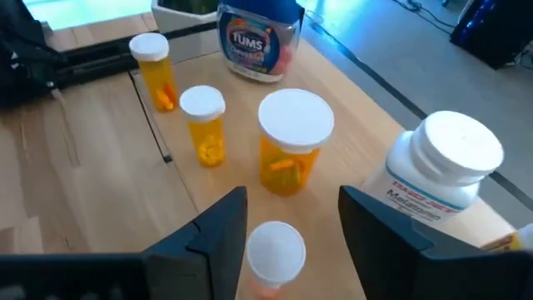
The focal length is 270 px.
The arm brings its fingertips to the white bottle at (443, 157) by translating the gripper seven centimetres right, one centimetre up and two centimetres forward.
From the fingertips, the distance to the large white cap at (275, 245) comes to three centimetres.
